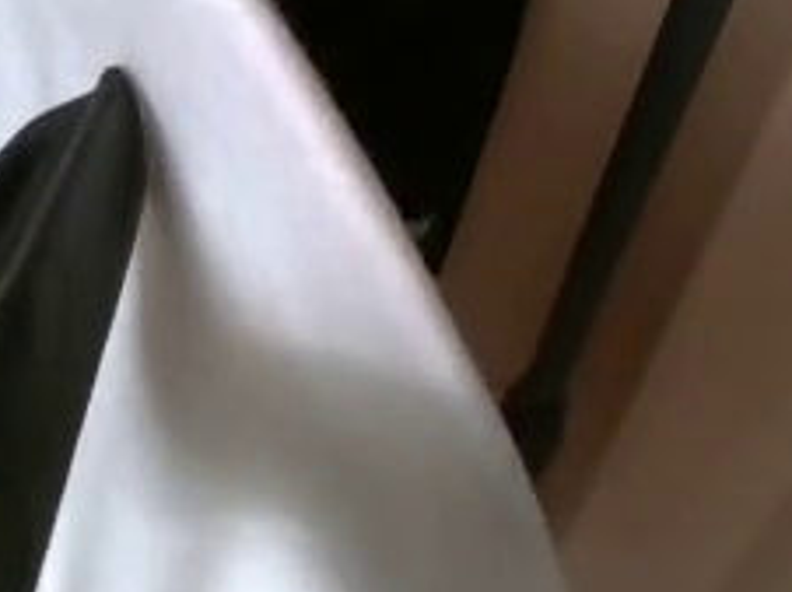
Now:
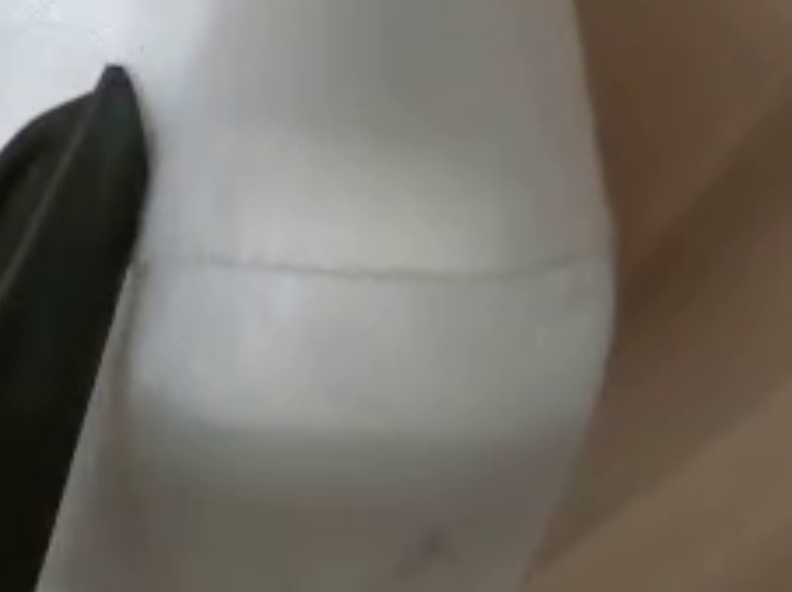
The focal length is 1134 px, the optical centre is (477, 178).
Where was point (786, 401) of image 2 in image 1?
out of view
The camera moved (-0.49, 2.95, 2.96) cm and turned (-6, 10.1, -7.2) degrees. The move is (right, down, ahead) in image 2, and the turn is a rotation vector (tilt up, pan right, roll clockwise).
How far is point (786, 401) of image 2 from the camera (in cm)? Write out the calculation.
In image 1: out of view, so can't triangulate
Depth by eye ≈ 70.9 cm
